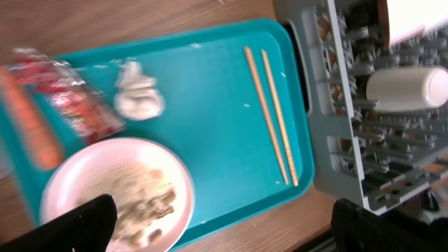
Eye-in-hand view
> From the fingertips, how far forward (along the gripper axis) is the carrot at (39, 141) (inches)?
6.2
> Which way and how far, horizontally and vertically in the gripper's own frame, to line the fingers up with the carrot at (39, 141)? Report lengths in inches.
8.5 to the left; 2.3 down
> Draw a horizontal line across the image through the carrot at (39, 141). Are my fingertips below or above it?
below
